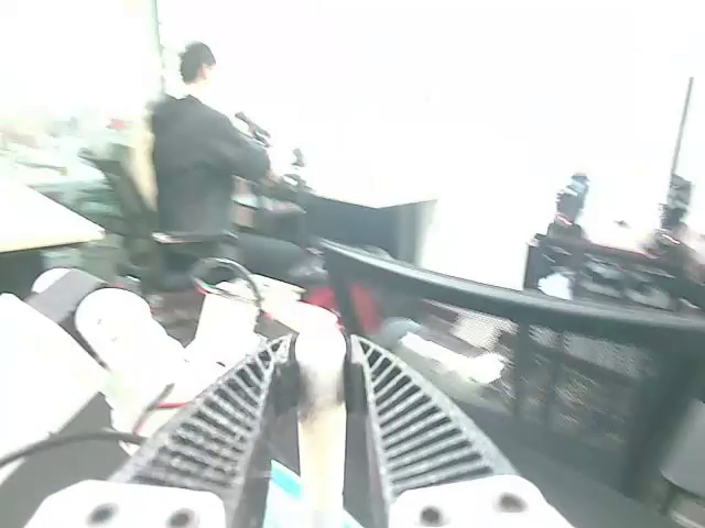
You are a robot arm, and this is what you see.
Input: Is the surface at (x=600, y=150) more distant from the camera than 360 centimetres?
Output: no
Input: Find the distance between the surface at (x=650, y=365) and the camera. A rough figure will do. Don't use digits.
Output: fifty-three centimetres
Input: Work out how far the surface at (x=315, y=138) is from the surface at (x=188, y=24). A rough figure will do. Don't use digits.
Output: one hundred centimetres
